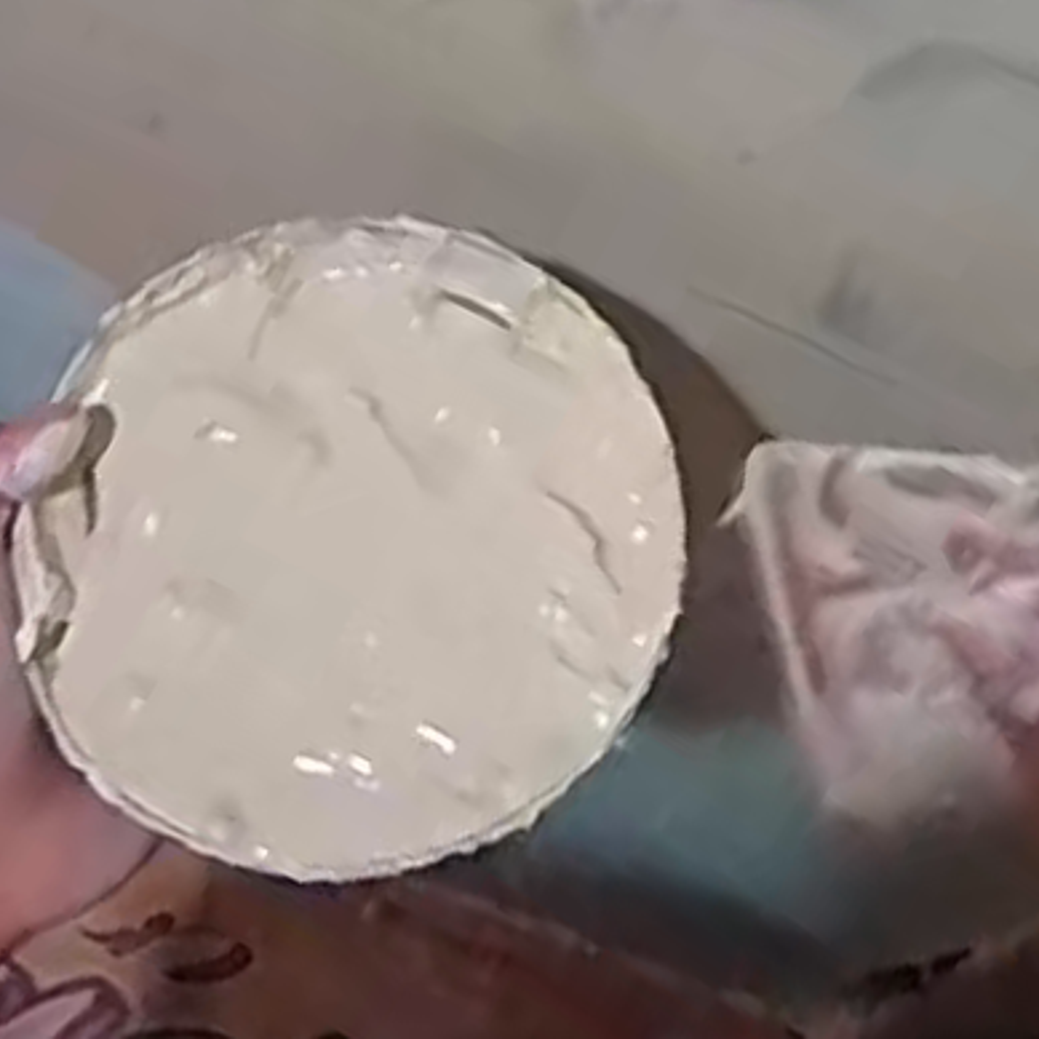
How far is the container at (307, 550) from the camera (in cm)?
40.8
